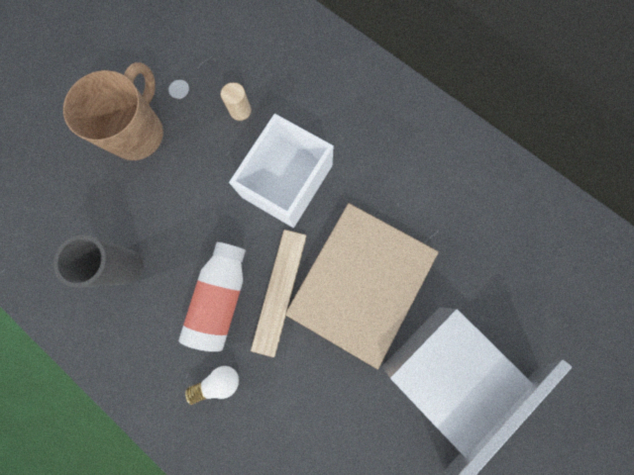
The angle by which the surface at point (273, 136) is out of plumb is 0°.
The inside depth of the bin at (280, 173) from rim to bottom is 4.8 centimeters.
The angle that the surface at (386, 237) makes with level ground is 0°.
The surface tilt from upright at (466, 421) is 90°.
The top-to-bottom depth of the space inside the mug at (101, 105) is 5.6 centimeters.
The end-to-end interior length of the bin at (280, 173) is 7.6 centimeters.
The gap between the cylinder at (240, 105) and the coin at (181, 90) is 5.4 centimeters.
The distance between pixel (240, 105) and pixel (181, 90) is 9.0 centimeters.
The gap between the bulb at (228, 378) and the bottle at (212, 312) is 1.7 centimeters.
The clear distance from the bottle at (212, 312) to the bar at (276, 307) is 2.7 centimeters.
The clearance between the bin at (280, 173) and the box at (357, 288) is 3.9 centimeters.
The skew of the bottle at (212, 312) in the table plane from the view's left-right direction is 75°.
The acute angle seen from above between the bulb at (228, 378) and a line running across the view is 22°.
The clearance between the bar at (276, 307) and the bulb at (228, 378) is 2.4 centimeters.
